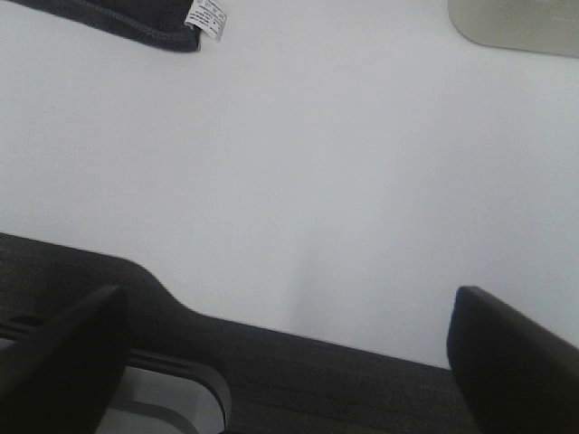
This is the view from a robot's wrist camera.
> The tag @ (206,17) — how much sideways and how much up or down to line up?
Left 5.4 cm, up 7.9 cm
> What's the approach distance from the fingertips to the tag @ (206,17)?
24.9 cm
